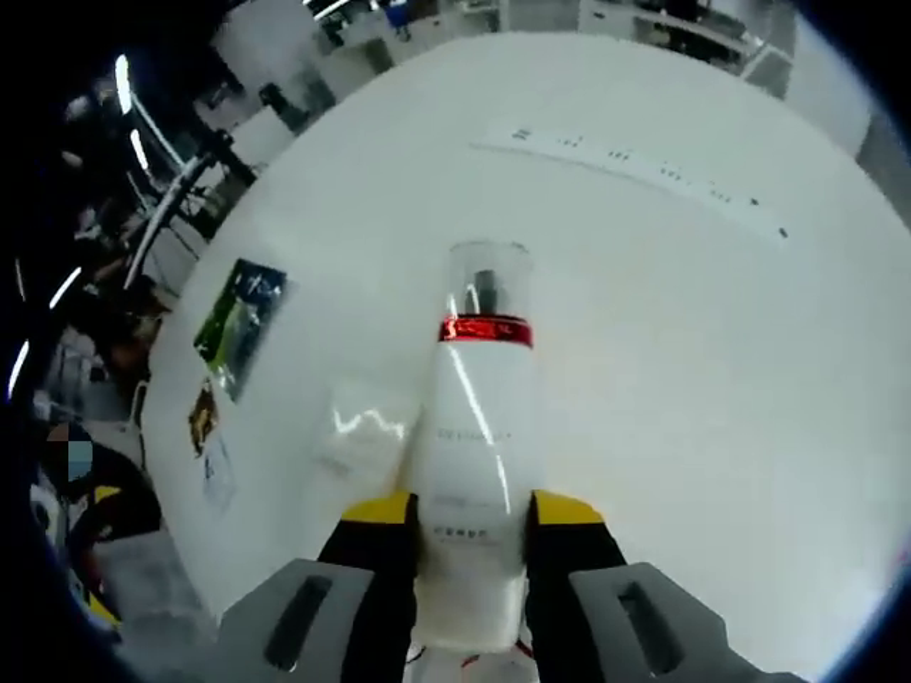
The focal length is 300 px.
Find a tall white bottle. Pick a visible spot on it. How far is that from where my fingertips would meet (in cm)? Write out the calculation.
Where the fingertips would meet: pixel (498, 477), depth ≈ 12.8 cm
Tall white bottle: pixel (478, 468), depth ≈ 9.3 cm
Ahead = object depth − fingertip depth = 9.3 − 12.8 = -3.5 cm
Right of the fingertips ≈ -0.9 cm
Down from the fingertips ≈ -1.8 cm
Straight-line distance = √(ahead² + right² + down²) = √((-3.5)² + (-0.9)² + (-1.8)²) = 4.0 cm
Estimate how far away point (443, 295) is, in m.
0.170
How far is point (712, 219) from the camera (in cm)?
14.0
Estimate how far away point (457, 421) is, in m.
0.100
